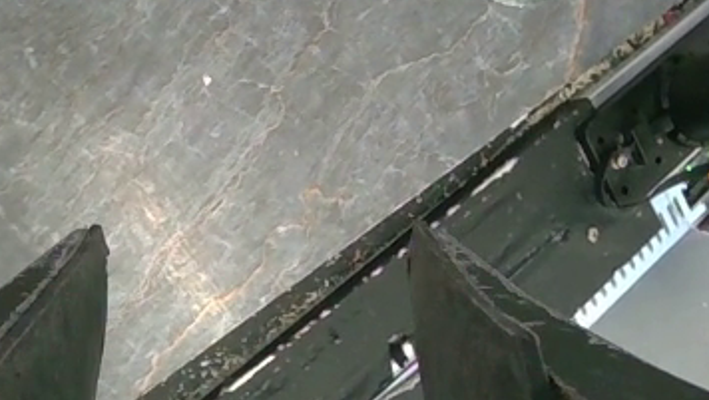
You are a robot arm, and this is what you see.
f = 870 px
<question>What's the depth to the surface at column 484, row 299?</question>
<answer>11.1 centimeters</answer>
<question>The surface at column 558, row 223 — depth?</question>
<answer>59.0 centimeters</answer>
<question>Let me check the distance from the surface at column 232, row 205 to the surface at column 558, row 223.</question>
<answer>23.4 centimeters</answer>
